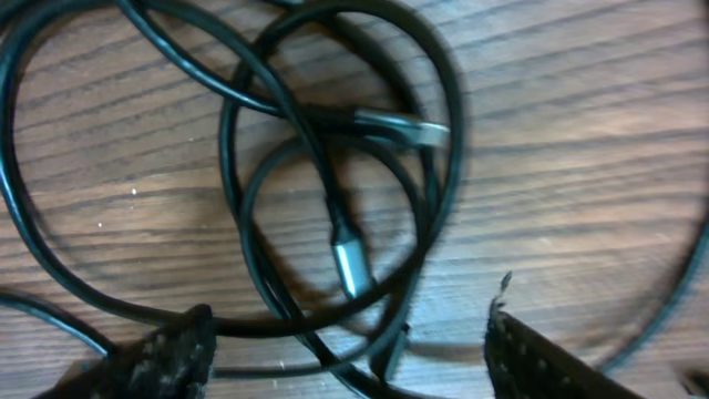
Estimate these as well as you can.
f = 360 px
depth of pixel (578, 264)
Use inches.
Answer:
It's roughly 5.1 inches from the lens.
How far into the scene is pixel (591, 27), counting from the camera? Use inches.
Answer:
Roughly 4.2 inches from the viewpoint.
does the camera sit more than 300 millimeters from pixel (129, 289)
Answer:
No.
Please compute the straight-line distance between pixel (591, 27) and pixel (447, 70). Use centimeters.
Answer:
Straight line: 4.4 centimeters.
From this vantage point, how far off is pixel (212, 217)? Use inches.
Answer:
The camera is 5.0 inches from pixel (212, 217).
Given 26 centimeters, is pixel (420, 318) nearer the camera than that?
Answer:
Yes.
